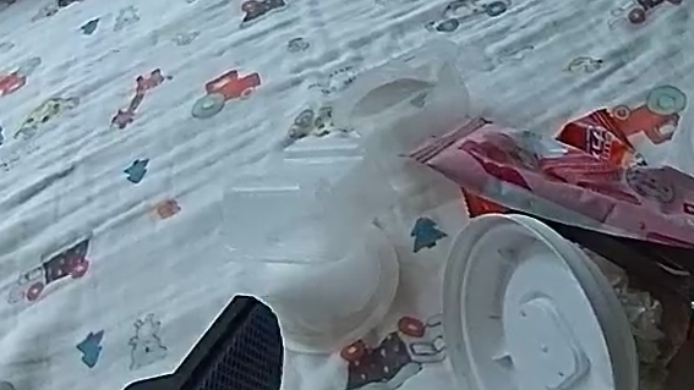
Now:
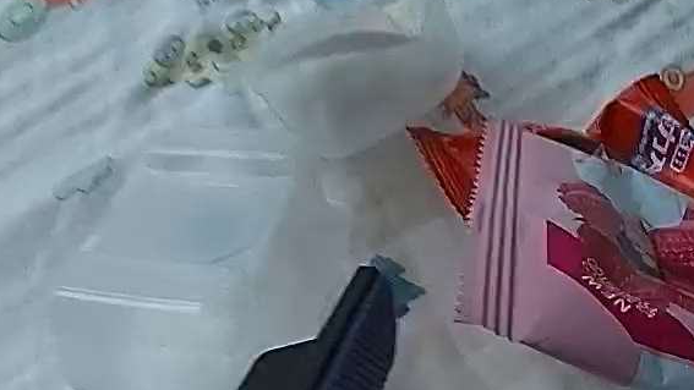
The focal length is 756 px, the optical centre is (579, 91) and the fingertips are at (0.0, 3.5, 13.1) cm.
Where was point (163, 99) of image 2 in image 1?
[299, 144]
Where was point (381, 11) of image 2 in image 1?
[415, 73]
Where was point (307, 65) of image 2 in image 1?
[384, 117]
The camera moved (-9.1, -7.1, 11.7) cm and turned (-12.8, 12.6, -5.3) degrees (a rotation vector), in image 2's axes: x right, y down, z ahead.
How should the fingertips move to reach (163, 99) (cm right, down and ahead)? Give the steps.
Same point in image 1: (299, 144)
Lens distortion: large, but it mostly cancels out here
Corrected for the turn = (299, 144) rotated by (12.8, -12.6, 5.3) degrees = (87, -68)
Shift in y = -68 − 99 = -167 px
Pixels from centre = -68 − 91 = -159 px
Depth = (focal length × move down − pixels from centre × move ahead) ÷ shift = (756 × (-7.1) − (-159) × 11.7) ÷ (-167) = (-5367.6 − (-1860.3)) ÷ (-167) = -3507.3 ÷ (-167) = 21.0 cm
Right of the camera ≈ -13.0 cm
Down from the camera ≈ 0.3 cm
From the fingertips = (right, down, depth) − fingertips = (-13.0, 0.3, 21.0) − (0.0, 3.5, 13.1) = (-13.0, -3.2, 7.9) cm
If I closed now, would that point be between the fingertips? no
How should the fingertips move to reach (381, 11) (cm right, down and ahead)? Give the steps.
Same point in image 1: (415, 73)
Lens distortion: small
Corrected for the turn = (415, 73) rotated by (12.8, -12.6, 5.3) degrees = (230, -134)
Shift in x = 230 − 381 = -151 px
Pixels from centre = 230 − 579 = -349 px
Depth = (focal length × move right − pixels from centre × move ahead) ÷ shift = (756 × (-9.1) − (-349) × 11.7) ÷ (-151) = (-6879.6 − (-4083.3)) ÷ (-151) = -2796.3 ÷ (-151) = 18.5 cm
Right of the camera ≈ -5.0 cm
Down from the camera ≈ -2.0 cm
From the fingertips = (right, down, depth) − fingertips = (-5.0, -2.0, 18.5) − (0.0, 3.5, 13.1) = (-5.0, -5.5, 5.4) cm
If I closed now, would that point be between the fingertips? no
